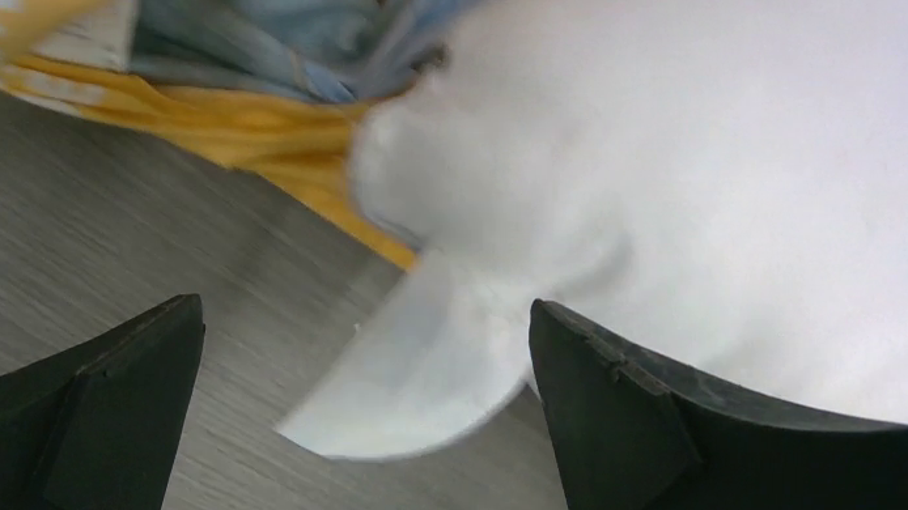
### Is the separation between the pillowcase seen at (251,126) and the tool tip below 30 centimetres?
Yep

